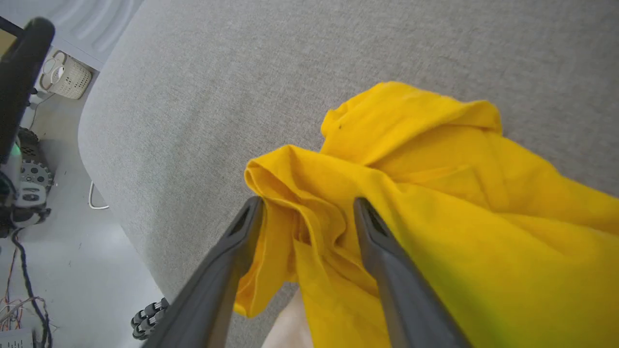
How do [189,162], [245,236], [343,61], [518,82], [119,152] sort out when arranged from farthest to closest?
[119,152] > [189,162] > [343,61] > [518,82] > [245,236]

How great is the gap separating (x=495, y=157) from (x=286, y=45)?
169mm

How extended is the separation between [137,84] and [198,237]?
22.0cm

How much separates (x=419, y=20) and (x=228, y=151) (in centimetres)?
16.7

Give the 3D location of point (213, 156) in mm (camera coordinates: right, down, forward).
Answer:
(-79, -13, 200)

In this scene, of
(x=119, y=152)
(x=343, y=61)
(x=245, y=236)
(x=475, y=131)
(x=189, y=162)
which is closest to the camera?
(x=245, y=236)

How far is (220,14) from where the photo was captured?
250 millimetres

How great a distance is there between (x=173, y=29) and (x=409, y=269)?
0.352 m

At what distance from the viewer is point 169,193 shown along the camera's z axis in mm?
221

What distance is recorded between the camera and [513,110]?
0.393 feet

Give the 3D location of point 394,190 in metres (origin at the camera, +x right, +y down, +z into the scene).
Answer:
(0.034, 0.007, 0.095)

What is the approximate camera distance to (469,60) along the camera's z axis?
0.136 metres

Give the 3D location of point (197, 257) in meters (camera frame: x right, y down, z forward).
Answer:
(-0.090, 0.069, 0.193)

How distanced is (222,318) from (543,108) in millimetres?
167

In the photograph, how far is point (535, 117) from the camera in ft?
0.379

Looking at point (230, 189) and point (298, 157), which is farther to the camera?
point (230, 189)

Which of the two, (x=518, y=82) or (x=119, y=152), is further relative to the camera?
(x=119, y=152)

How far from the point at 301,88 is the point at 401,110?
90 millimetres

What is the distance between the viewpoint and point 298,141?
0.166m

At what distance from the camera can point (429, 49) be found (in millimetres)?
147

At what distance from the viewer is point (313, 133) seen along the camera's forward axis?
0.162 m

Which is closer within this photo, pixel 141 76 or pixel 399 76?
pixel 399 76

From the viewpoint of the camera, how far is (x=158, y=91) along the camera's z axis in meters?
0.259
